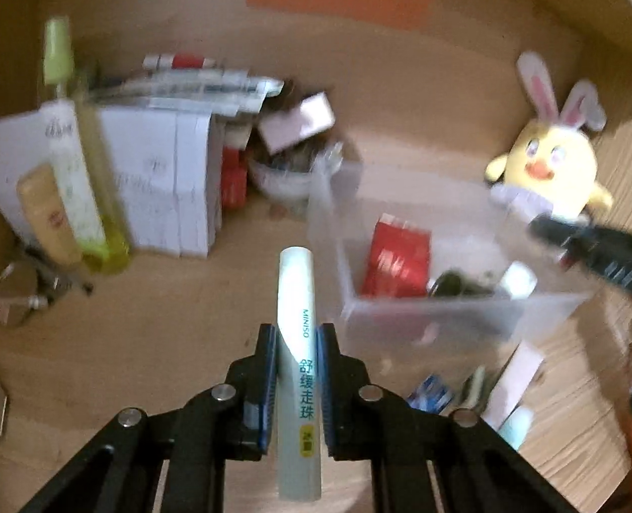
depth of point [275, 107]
about 0.267 m
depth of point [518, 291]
about 0.276 m
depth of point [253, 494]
about 0.140 m
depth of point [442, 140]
about 0.407 m
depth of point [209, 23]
about 0.248 m
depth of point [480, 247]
about 0.350 m
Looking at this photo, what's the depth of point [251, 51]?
about 0.283 m
